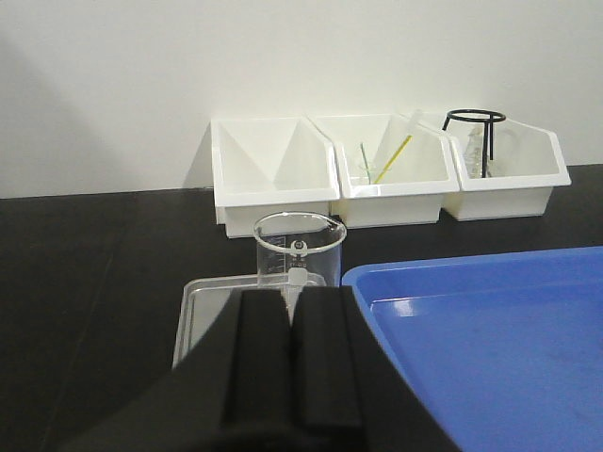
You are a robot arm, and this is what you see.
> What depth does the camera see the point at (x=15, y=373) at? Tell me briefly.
The depth of the point at (x=15, y=373) is 37.0 cm.
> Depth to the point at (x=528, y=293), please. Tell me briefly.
Along the camera's viewing axis, the point at (x=528, y=293) is 47.1 cm out.
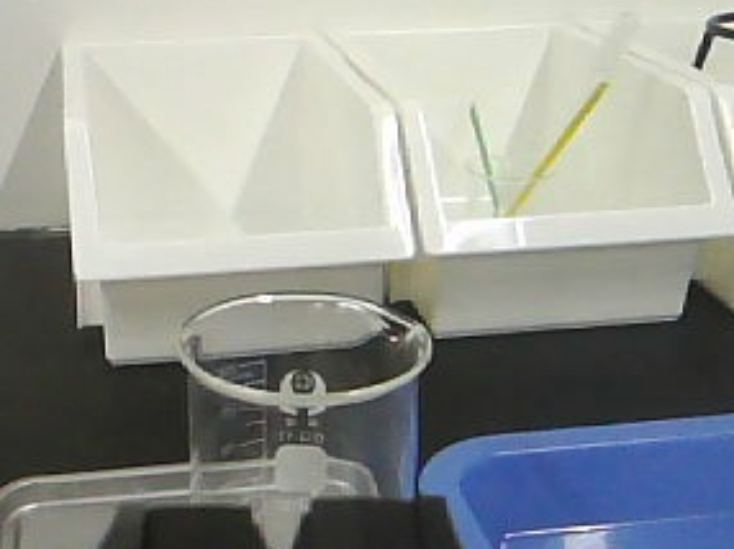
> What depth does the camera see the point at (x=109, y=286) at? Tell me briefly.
The depth of the point at (x=109, y=286) is 56.0 cm.
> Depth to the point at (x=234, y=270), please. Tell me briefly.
Along the camera's viewing axis, the point at (x=234, y=270) is 55.4 cm out.
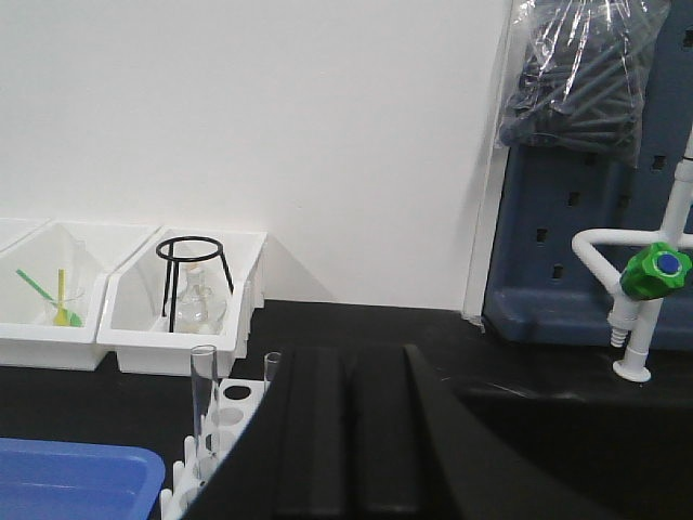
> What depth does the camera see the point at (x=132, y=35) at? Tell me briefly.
The depth of the point at (x=132, y=35) is 71.2 cm.
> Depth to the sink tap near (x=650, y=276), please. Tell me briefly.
Along the camera's viewing axis, the sink tap near (x=650, y=276) is 44.3 cm out.
